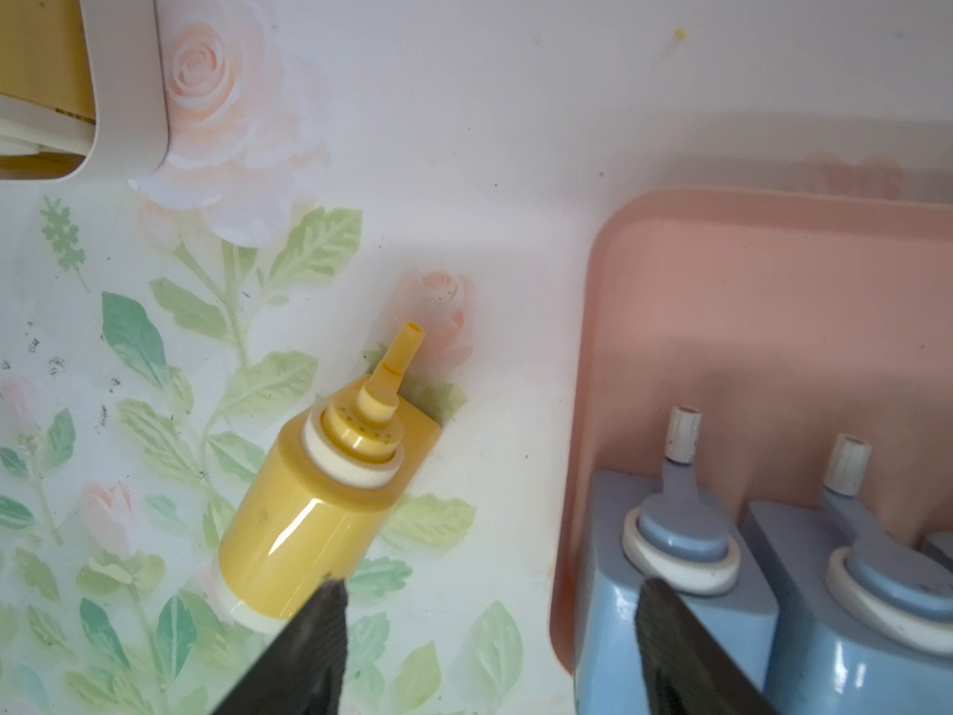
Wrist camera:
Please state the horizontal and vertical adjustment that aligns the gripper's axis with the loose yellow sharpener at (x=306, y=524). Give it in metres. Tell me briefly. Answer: Go 0.059 metres to the left and 0.029 metres down.
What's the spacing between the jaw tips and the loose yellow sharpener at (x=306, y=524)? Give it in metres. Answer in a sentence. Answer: The gap from the gripper tips to the loose yellow sharpener at (x=306, y=524) is around 0.080 metres.
